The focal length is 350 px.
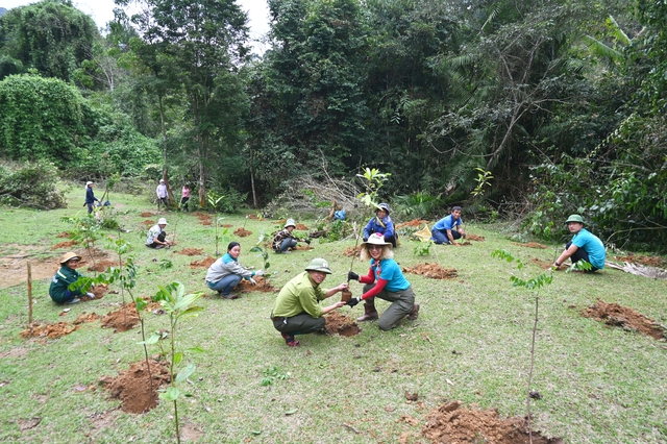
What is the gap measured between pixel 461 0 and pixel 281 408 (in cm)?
1650

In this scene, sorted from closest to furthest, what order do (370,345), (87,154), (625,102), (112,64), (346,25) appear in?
(370,345), (625,102), (346,25), (87,154), (112,64)

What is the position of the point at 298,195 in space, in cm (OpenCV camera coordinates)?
(-145, -110, 1473)

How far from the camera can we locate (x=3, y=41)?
28.0 m

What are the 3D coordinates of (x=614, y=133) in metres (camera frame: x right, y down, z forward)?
(6.35, -1.99, 8.02)

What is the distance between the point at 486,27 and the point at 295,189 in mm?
9800

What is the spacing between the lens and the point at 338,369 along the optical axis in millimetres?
3510

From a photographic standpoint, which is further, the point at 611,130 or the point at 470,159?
the point at 470,159

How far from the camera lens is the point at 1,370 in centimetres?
380

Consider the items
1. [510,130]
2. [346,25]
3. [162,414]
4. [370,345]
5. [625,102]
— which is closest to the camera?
[162,414]

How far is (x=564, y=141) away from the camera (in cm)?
1139

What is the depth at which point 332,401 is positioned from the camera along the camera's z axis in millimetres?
3047

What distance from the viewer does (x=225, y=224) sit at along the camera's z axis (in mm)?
13125

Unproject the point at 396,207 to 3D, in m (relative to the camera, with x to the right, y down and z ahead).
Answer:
(2.43, -0.54, 13.70)

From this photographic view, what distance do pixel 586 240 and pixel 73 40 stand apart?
120 feet

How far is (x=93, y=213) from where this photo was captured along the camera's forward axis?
9.04 m

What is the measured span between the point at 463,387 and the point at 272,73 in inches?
634

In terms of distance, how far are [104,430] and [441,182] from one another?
14.2 metres

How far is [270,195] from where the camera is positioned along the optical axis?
17.8 meters

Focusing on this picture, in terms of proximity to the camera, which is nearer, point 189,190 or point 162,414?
point 162,414

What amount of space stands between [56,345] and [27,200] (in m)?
13.3

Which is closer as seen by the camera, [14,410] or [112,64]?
[14,410]

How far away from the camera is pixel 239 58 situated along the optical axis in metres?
15.8
